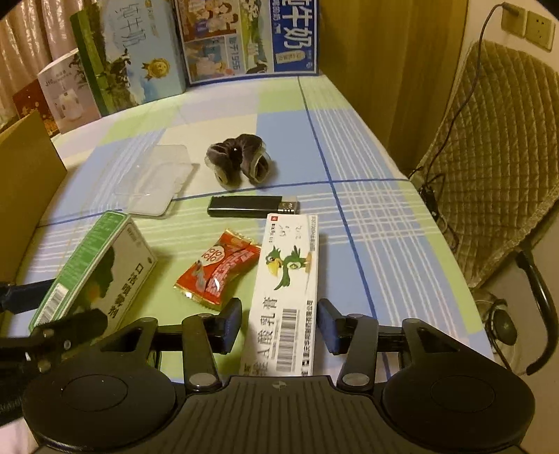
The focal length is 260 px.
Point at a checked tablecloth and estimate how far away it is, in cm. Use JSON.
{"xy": [384, 244], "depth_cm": 21.0}
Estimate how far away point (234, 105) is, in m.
0.39
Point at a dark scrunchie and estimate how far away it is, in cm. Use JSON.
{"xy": [237, 161], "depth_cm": 24.9}
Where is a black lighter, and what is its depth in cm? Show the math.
Location: (251, 207)
Endpoints: (208, 205), (298, 208)
Size in the image = √((298 - 208)² + (208 - 205)²) = 90 px
Physical size ≈ 8.4 cm
Distance = focal length · physical size / size in the image = 260 · 8.4 / 90 = 24.3 cm
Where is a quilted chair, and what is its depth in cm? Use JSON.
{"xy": [496, 157], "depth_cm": 43.5}
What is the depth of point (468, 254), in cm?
56.8
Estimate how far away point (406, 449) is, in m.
0.03
